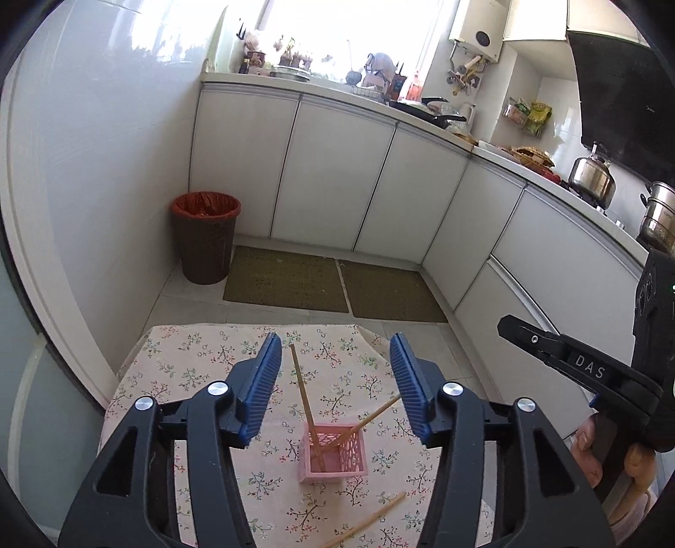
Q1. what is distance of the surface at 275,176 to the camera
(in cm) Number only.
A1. 96.2

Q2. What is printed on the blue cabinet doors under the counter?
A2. The cabinet doors are white, with no visible print.

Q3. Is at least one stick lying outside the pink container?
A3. Yes, one is on the cloth.

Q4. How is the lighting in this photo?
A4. The room is well lit, with the window at the top washed out by bright daylight.

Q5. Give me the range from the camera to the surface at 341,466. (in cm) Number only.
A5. 31.2

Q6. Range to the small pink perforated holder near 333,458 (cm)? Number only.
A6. 32.8

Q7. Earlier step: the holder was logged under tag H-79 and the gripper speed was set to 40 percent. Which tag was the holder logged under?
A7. H-79

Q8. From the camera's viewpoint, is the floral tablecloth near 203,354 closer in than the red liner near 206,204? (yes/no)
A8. Yes

